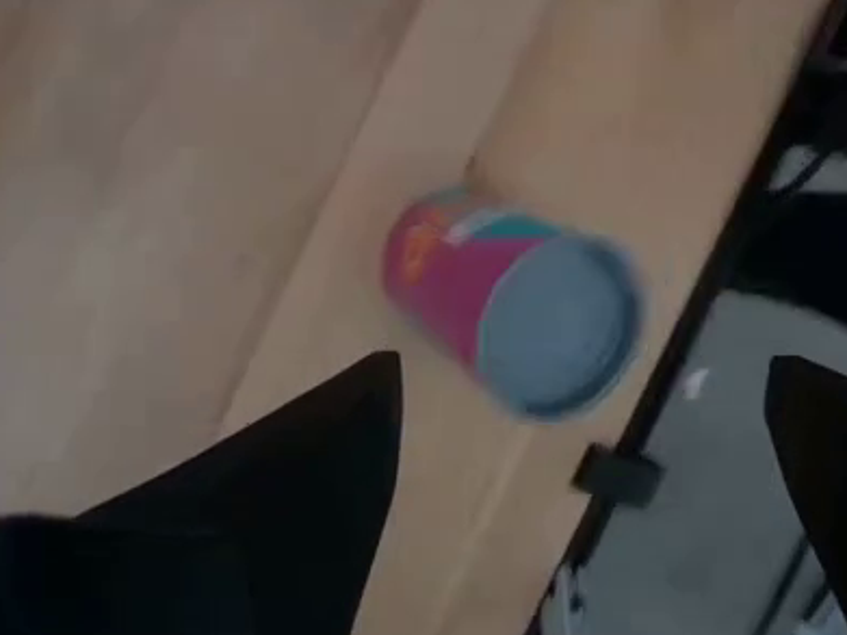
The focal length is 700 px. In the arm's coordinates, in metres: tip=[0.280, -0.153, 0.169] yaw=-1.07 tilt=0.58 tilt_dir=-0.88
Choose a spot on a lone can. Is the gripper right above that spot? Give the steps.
Lone can: pixel (527, 306)
Spot straight below the gripper: (296, 222)
Offset right in the picture ≈ 0.048 m
Offset up in the picture ≈ -0.019 m
Picture right, in the arm's axes = (cos(yaw), sin(yaw)) = (cos(-1.07), sin(-1.07)) = (0.480, -0.877)
Picture up, in the arm's axes = (-sin(yaw), cos(yaw)) = (0.877, 0.480)
Move = offset right · picture right + offset up · picture up = 0.048 · (0.480, -0.877) + (-0.019) · (0.877, 0.480) = (0.006, -0.051) m
Target = tip + move = (0.280, -0.153) + (0.006, -0.051) = (0.286, -0.204) m
Length of the move = √(0.006² + (-0.051)²) = 0.051 m
Lined up (within 0.02 m)? 0.051 ≥ 0.02, so no
